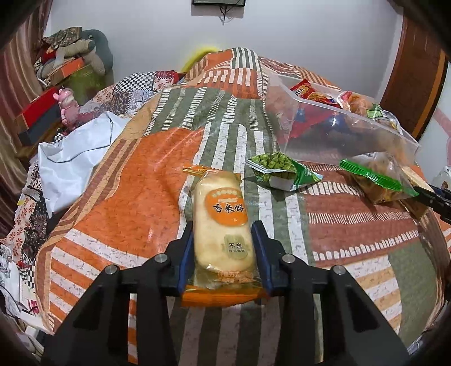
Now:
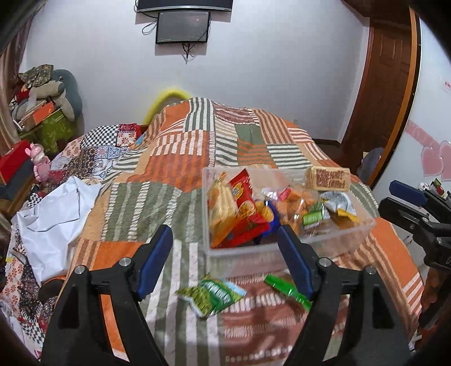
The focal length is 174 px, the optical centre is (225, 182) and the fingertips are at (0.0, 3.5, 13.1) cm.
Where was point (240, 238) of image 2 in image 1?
[312, 118]
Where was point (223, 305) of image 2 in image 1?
[305, 178]
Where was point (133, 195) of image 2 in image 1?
[188, 96]
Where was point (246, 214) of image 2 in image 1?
[317, 97]
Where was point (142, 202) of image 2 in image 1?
[199, 99]
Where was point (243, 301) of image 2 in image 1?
[321, 185]
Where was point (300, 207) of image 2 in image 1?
[362, 103]
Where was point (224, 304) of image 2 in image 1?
[306, 177]
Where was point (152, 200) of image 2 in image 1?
[211, 97]
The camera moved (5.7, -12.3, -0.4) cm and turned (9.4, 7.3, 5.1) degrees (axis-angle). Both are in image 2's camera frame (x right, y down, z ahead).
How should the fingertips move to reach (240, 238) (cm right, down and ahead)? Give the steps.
Same point in image 1: (312, 118)
Lens distortion: too large to triangulate
Estimated depth ≈ 20.7 cm
Right of the camera ≈ 1.8 cm
Down from the camera ≈ 7.0 cm
From the fingertips = (right, down, depth) − fingertips = (1.8, 7.0, 20.7) − (0.0, 3.5, 13.1) = (1.8, 3.5, 7.6) cm
If I closed now, would that point be between the fingertips? no
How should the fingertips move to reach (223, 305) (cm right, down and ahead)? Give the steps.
Same point in image 1: (305, 178)
Lens distortion: too large to triangulate
Estimated depth ≈ 15.8 cm
Right of the camera ≈ -0.3 cm
Down from the camera ≈ 13.8 cm
From the fingertips = (right, down, depth) − fingertips = (-0.3, 13.8, 15.8) − (0.0, 3.5, 13.1) = (-0.3, 10.3, 2.7) cm
If I closed now, would that point be between the fingertips? no
